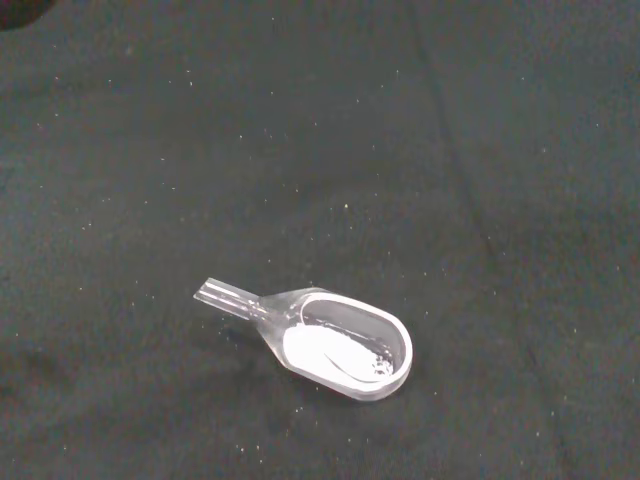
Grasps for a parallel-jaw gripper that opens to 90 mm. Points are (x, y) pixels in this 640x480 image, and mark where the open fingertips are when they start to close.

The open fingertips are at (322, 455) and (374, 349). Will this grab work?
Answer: No

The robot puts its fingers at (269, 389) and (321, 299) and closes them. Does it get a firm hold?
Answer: Yes

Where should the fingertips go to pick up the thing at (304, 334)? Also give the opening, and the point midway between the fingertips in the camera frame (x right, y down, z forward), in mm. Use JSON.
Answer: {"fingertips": [[342, 444], [393, 293]], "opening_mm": 72, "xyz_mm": [19, 48, 243]}

